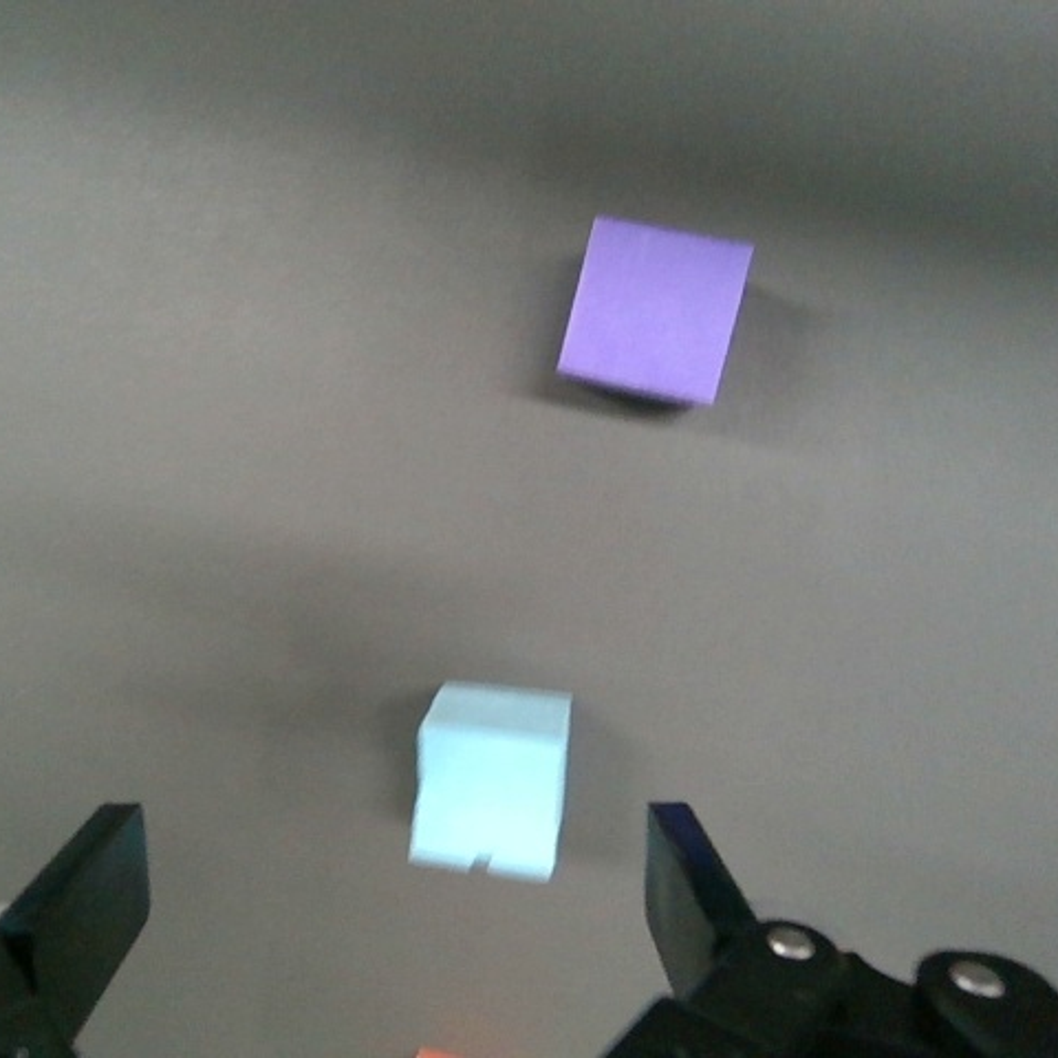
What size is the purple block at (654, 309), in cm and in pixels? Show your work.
Real size ≈ 6.5 cm
Endpoints: (634, 394), (675, 229)
Apparent size = √((675 − 634)² + (394 − 229)²) = 170 px
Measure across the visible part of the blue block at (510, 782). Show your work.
Real size ≈ 6.1 cm
Endpoints: (418, 774), (565, 788)
Apparent size = √((565 − 418)² + (788 − 774)²) = 148 px
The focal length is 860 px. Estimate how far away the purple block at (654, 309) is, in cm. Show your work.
Depth = focal length × real size ÷ apparent size = 860 × 6.5 ÷ 170 = 32.9 cm
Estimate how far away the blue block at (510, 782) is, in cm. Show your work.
Depth = focal length × real size ÷ apparent size = 860 × 6.1 ÷ 148 = 35.4 cm
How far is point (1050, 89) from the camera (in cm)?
35.0
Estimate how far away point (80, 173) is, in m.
0.425
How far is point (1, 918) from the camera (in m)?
0.115
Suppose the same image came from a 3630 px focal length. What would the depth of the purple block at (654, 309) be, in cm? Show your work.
Depth = focal length × real size ÷ apparent size = 3630 × 6.5 ÷ 170 = 138.8 cm
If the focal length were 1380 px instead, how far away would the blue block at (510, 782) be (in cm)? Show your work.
Depth = focal length × real size ÷ apparent size = 1380 × 6.1 ÷ 148 = 56.9 cm
